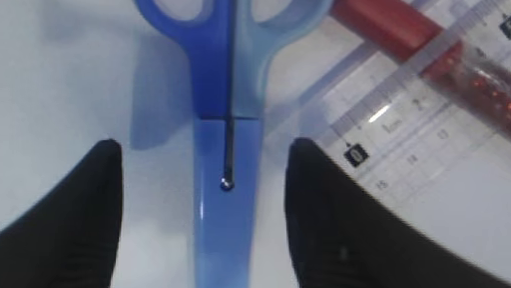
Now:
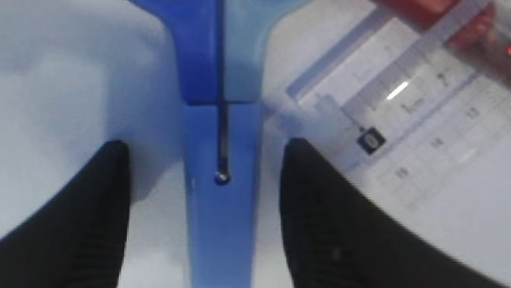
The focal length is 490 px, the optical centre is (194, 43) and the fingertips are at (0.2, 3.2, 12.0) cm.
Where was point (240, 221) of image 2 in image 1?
[242, 224]
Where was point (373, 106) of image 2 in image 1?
[359, 125]
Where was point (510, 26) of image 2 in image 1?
[475, 61]
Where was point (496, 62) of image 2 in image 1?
[463, 92]
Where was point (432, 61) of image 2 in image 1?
[409, 88]
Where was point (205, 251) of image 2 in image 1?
[209, 249]
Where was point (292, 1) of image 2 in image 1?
[292, 33]
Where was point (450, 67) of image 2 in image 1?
[424, 94]
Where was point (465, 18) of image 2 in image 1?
[437, 53]
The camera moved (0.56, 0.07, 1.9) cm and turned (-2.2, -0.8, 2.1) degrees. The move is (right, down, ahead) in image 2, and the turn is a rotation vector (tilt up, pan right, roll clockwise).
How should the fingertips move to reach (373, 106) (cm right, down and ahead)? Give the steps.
Match in image 1: (359, 125)
Lens distortion: small
Corrected for the turn = (359, 125) rotated by (2.2, 0.8, -2.1) degrees = (368, 100)
Shift in y = 100 − 106 = -6 px, too small to triangulate
Estimated depth ≈ 10.9 cm
Right of the camera = (x − centre x) × depth ÷ focal length = (373 − 194) × 10.9 ÷ 490 = 4.0 cm
Down from the camera = (y − centre y) × depth ÷ focal length = (106 − 43) × 10.9 ÷ 490 = 1.4 cm
Offset = (right, down, depth) − fingertips = (4.0, 1.4, 10.9) − (0.2, 3.2, 12.0) = (3.8, -1.8, -1.1) cm
If I closed now, would that point be between the fingertips? no
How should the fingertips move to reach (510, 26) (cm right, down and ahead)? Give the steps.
Match in image 1: (475, 61)
Lens distortion: small
Corrected for the turn = (475, 61) rotated by (2.2, 0.8, -2.1) degrees = (484, 32)
Shift in x = 484 − 510 = -26 px
Pixels from centre = 484 − 194 = 290 px
Depth = (focal length × move right − pixels from centre × move ahead) ÷ shift = (490 × 0.56 − 290 × 1.9) ÷ (-26) = (274.4 − 551) ÷ (-26) = -276.6 ÷ (-26) = 10.6 cm
Right of the camera = (x − centre x) × depth ÷ focal length = (510 − 194) × 10.6 ÷ 490 = 6.8 cm
Down from the camera = (y − centre y) × depth ÷ focal length = (26 − 43) × 10.6 ÷ 490 = -0.4 cm
Offset = (right, down, depth) − fingertips = (6.8, -0.4, 10.6) − (0.2, 3.2, 12.0) = (6.6, -3.6, -1.4) cm
If I closed now, would that point be between the fingertips? no
